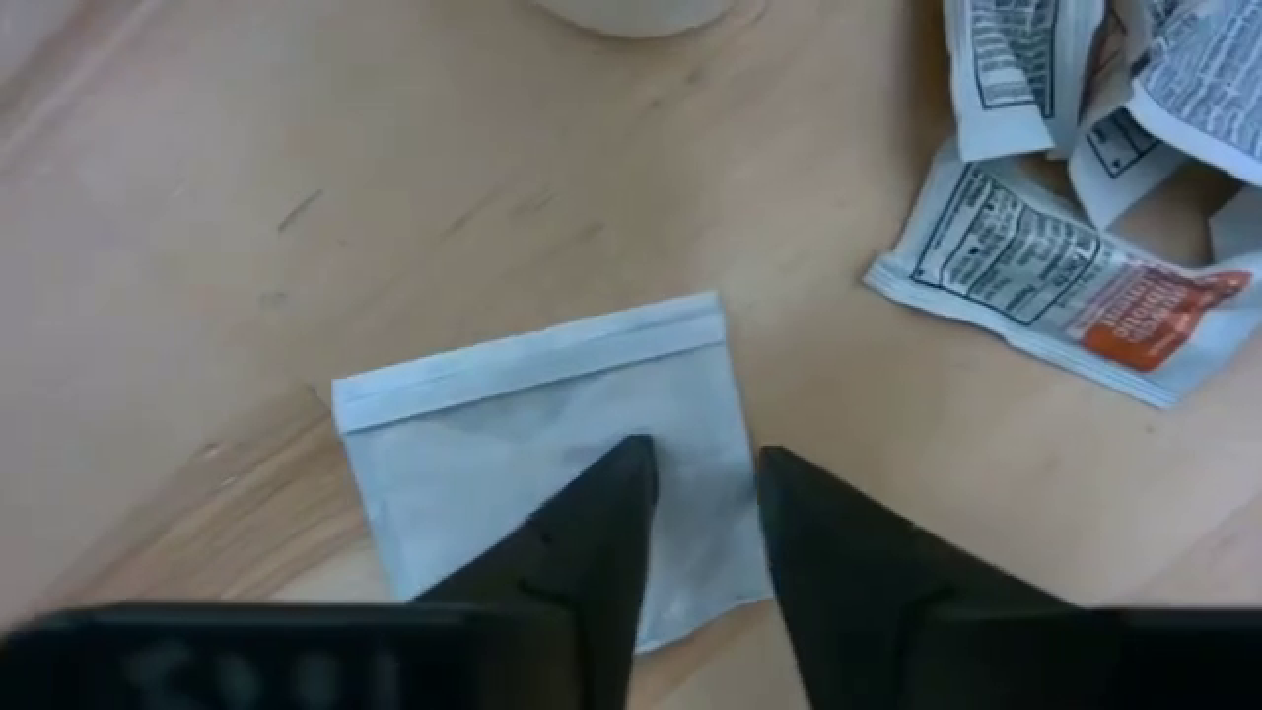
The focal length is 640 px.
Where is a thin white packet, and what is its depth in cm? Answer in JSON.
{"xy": [1018, 40], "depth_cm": 8.6}
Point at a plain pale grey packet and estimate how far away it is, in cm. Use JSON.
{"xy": [476, 425], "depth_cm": 10.1}
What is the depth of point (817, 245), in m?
0.099
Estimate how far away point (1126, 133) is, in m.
0.091
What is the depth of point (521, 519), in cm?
10.3
